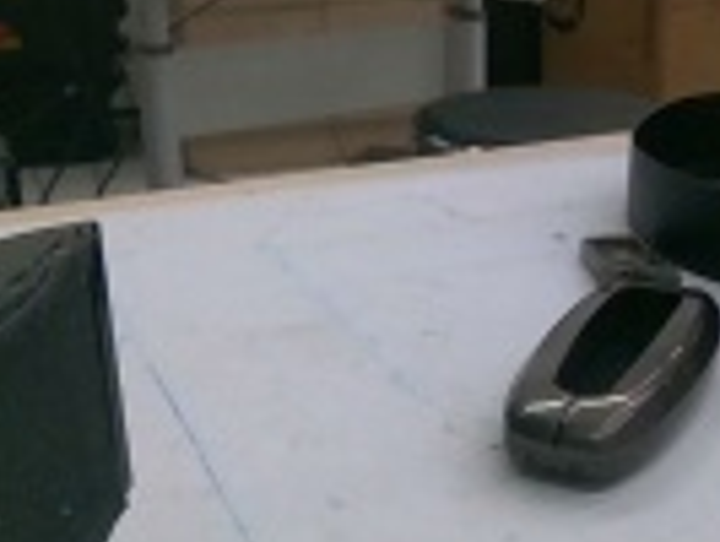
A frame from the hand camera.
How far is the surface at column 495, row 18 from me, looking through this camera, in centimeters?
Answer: About 257.5 centimeters.
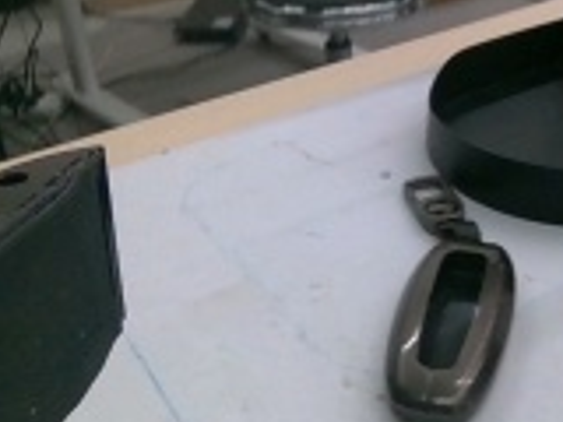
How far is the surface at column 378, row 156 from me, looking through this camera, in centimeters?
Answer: About 39.7 centimeters.
